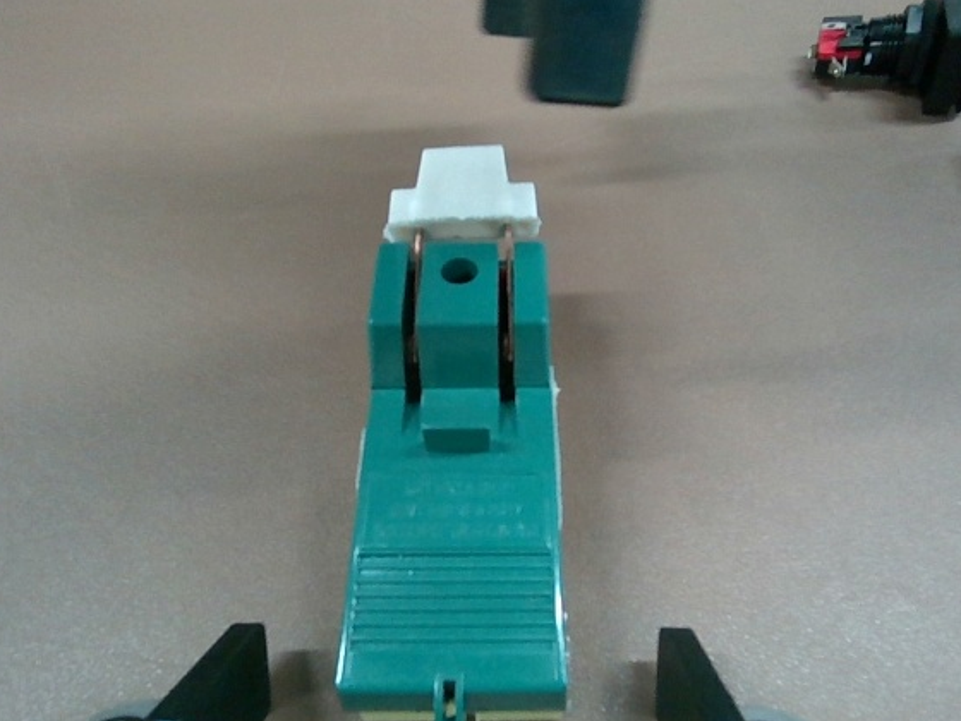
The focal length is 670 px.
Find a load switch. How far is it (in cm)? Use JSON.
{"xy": [452, 512], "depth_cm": 13.9}
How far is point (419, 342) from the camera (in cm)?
14.7
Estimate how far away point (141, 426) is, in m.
0.191
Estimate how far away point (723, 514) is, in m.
0.171
